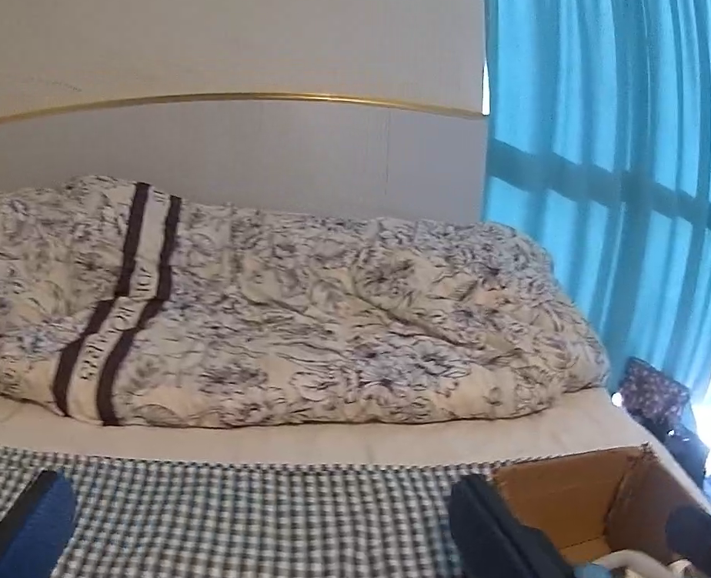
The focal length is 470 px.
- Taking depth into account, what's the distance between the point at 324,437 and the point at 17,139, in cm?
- roughly 140.8 centimeters
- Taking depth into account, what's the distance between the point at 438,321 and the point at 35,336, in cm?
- roughly 78.1 centimeters
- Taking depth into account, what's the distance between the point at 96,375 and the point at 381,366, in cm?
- roughly 49.3 centimeters
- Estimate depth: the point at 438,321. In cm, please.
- It's roughly 92.1 centimeters from the lens.
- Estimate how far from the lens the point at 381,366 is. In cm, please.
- It's about 80.3 centimeters away.
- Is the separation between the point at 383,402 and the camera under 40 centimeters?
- No
